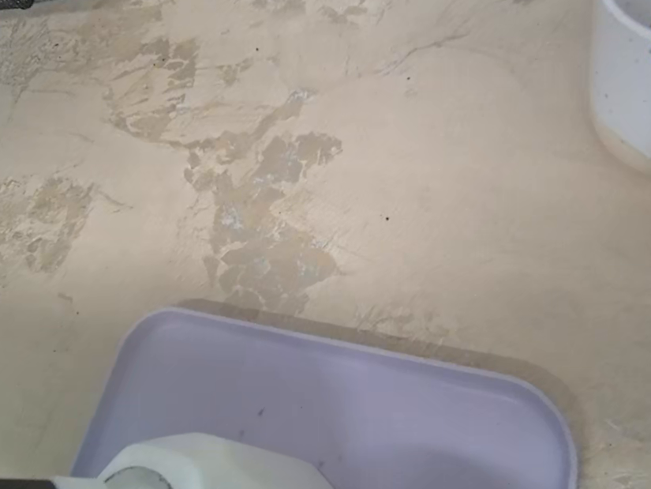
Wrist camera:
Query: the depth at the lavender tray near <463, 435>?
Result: 0.254 metres.
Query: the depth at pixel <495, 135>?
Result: 0.327 metres.
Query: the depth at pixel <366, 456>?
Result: 0.266 metres.
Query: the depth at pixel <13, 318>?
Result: 0.409 metres.
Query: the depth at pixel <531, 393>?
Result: 0.244 metres.
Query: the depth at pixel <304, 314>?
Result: 0.318 metres.
